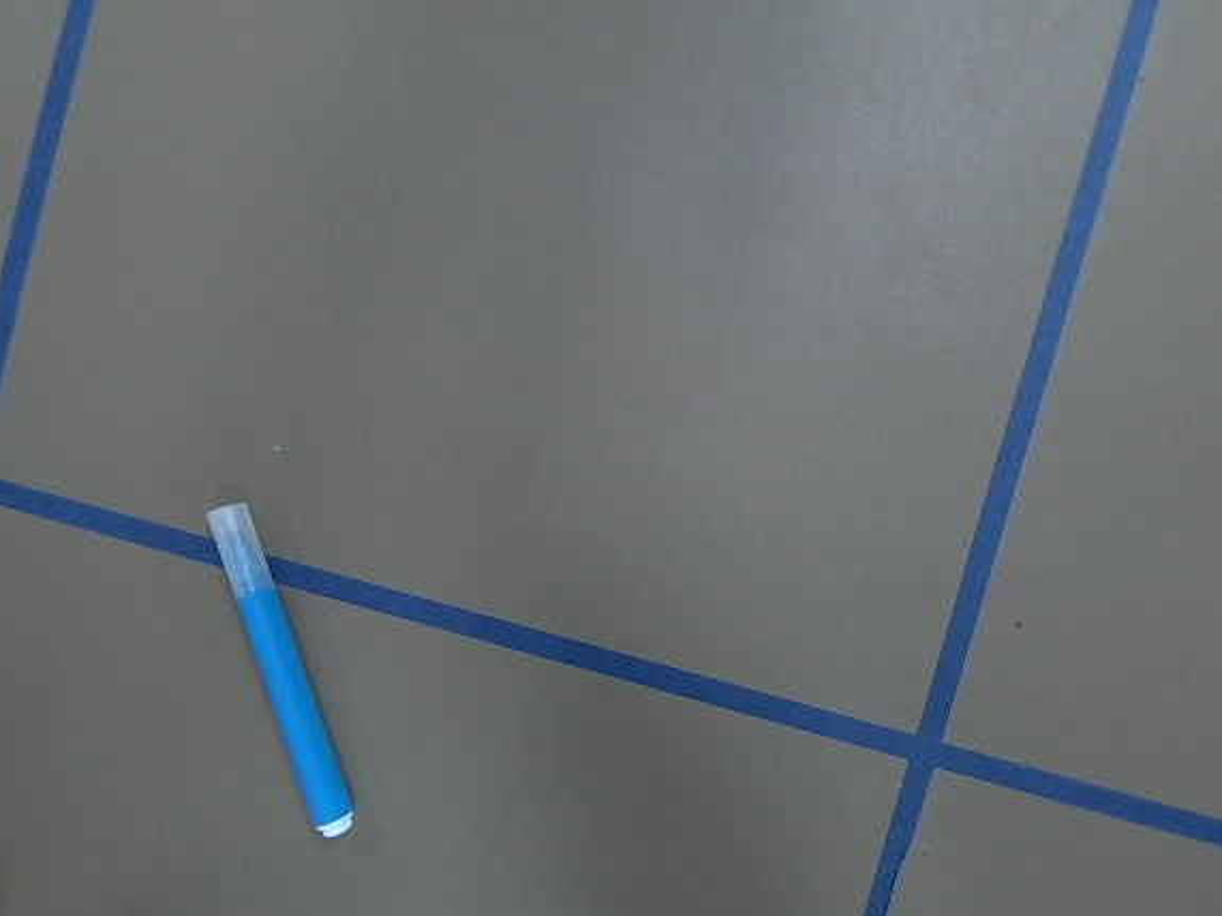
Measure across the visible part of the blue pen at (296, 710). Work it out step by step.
True span ≈ 13.3 cm
Edges: (225, 505), (339, 833)
Span in the image = sqrt((339 - 225)^2 + (833 - 505)^2) = 347 px
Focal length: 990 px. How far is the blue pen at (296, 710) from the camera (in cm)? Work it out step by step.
Distance = focal length * true span / span in the image = 990 * 13.3 / 347 = 37.9 cm
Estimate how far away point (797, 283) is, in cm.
38.4
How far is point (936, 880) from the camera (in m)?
0.386
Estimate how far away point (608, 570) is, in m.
0.387
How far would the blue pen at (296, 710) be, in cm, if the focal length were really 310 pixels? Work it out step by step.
Distance = focal length * true span / span in the image = 310 * 13.3 / 347 = 11.9 cm
